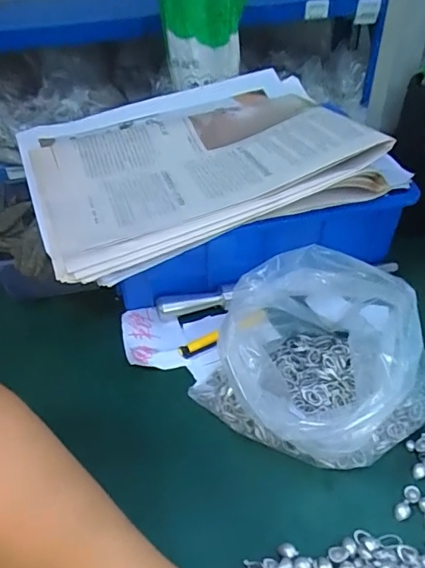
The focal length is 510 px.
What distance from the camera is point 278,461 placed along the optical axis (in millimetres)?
368

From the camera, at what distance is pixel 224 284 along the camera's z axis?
479 mm

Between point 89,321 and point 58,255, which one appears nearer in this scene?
point 58,255

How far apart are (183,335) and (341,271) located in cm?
15.7

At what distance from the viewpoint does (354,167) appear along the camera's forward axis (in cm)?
41.1

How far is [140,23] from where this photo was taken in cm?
230.1

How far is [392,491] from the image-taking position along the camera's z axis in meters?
0.342

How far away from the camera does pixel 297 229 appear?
45.8cm

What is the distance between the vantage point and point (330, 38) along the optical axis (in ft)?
5.848

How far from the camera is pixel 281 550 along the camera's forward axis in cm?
31.2

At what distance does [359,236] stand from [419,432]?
194 millimetres

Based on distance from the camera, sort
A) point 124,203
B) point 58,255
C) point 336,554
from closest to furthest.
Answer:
point 336,554
point 58,255
point 124,203

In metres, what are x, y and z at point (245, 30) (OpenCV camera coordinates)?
(0.109, -0.833, 1.753)

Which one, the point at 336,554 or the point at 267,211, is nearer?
the point at 336,554

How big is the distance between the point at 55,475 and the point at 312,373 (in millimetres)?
213

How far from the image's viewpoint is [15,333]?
47.2cm

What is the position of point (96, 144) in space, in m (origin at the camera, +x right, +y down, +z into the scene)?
(-0.120, -0.142, 0.533)

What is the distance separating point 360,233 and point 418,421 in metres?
0.188

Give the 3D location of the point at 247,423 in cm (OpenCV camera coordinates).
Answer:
(2.6, 10.6, 37.6)

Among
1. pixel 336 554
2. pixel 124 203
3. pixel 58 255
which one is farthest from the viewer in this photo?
pixel 124 203

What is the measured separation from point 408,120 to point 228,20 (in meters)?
1.106

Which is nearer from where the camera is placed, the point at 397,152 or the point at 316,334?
the point at 316,334

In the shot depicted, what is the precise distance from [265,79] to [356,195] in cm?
23.1
